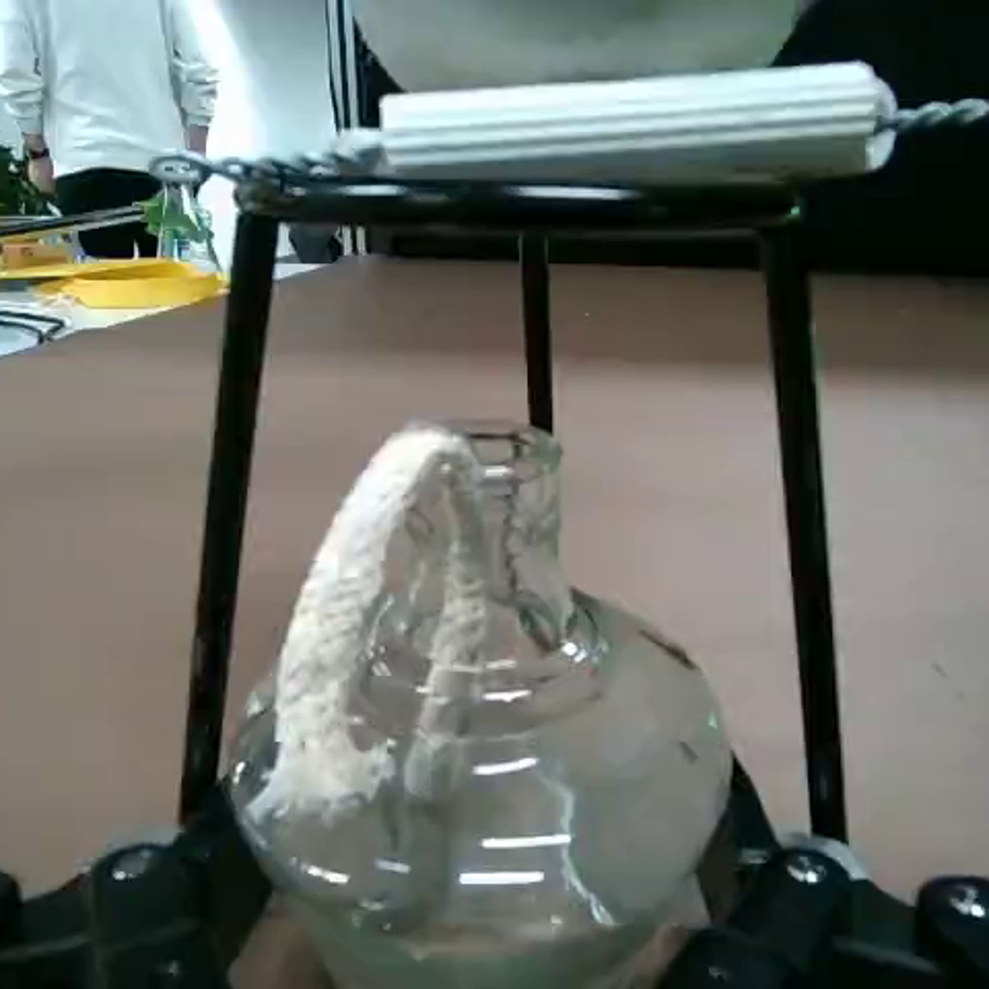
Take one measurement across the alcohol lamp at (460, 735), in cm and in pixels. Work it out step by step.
Actual size ≈ 6.5 cm
Edges: (260, 861), (640, 623)
Apparent size = sqrt((640 - 260)^2 + (861 - 623)^2) = 448 px
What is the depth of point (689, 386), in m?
0.539
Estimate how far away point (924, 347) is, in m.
0.691
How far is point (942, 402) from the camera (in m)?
0.510
